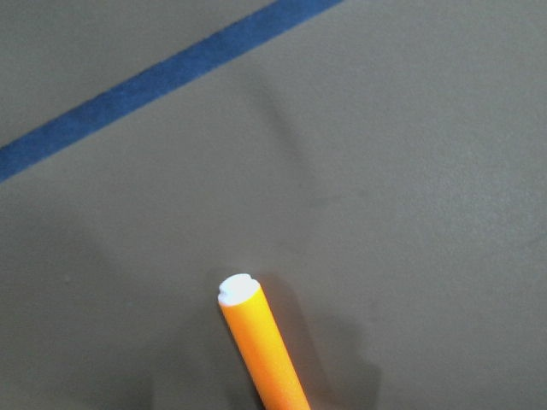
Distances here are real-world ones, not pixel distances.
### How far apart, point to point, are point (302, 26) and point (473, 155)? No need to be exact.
That's roughly 3 inches.

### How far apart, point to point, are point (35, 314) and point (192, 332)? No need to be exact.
That's roughly 2 inches.

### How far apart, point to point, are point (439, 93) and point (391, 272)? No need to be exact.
That's roughly 3 inches.

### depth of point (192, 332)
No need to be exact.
Looks like 6 inches.

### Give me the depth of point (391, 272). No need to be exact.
It's about 6 inches away.

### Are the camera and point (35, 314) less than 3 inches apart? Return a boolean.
false

